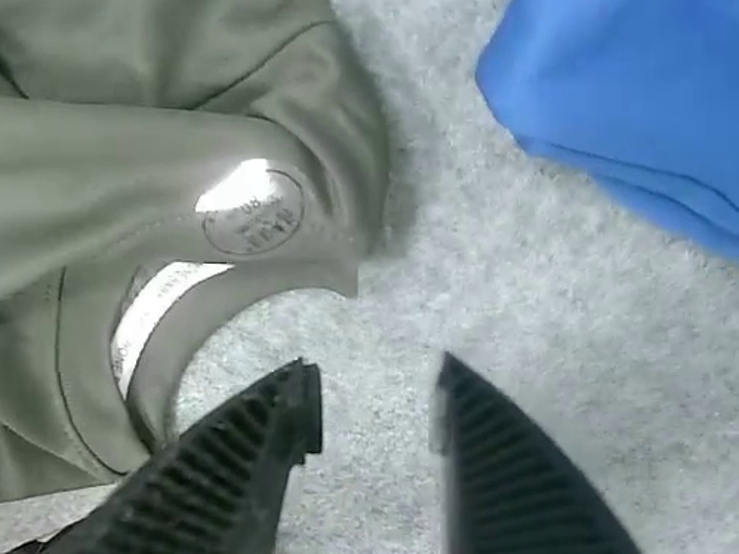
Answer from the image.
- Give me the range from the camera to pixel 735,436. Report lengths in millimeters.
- Looks like 234 mm.
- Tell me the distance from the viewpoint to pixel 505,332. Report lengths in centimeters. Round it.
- The depth is 22 cm.
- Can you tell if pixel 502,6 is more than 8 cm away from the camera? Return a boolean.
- True
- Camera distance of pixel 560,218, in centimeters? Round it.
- The depth is 20 cm.
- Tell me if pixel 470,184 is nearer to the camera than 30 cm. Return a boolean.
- True
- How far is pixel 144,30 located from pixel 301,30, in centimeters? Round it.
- It comes to 4 cm.
